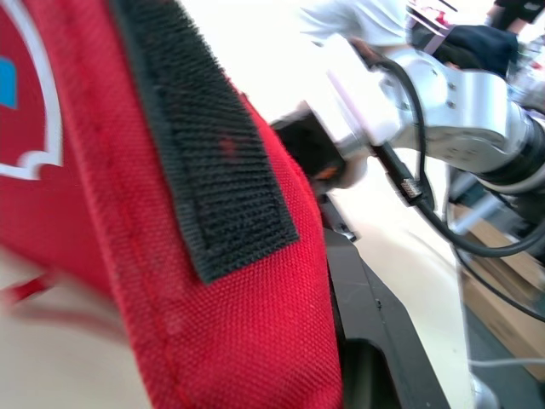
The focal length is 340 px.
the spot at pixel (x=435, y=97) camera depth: 22 cm.
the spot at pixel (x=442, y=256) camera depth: 37 cm.
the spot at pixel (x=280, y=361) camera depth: 5 cm.
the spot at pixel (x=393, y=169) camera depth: 19 cm.
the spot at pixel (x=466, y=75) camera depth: 23 cm.
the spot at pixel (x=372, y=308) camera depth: 7 cm.
